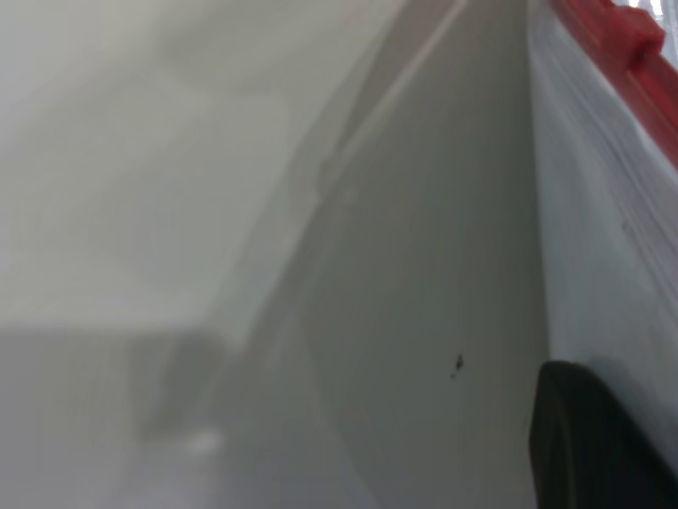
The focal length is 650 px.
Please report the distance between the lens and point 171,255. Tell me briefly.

In camera coordinates, point 171,255 has a depth of 0.167 m.

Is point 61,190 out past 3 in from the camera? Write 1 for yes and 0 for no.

1

